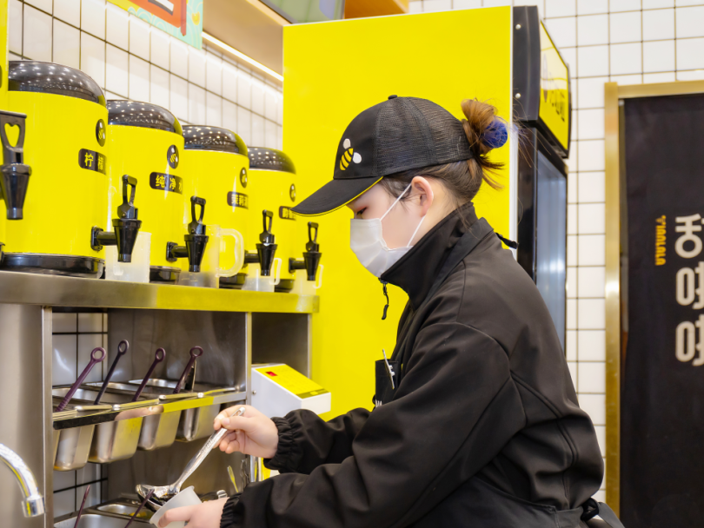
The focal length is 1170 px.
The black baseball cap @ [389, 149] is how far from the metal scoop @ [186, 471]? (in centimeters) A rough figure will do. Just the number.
53
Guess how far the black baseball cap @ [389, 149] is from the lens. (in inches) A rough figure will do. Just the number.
64
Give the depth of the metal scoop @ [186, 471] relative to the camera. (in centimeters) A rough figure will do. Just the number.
165
